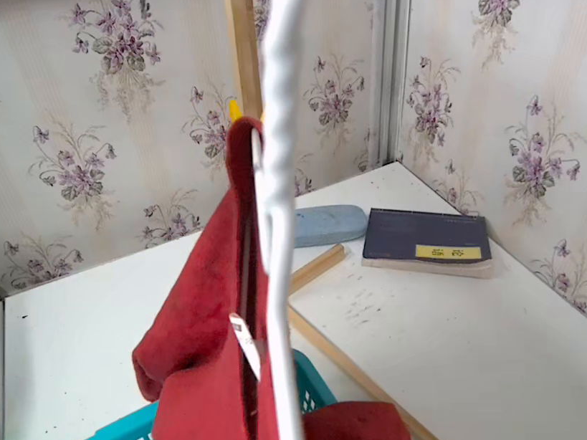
Would a small pan to the right move the dark book closer to the edge of the picture? Answer in JSON. -> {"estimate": "no"}
If the camera pans right, does the dark book leave the frame later or earlier than whatever is at the centre right now? Answer in JSON. -> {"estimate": "later"}
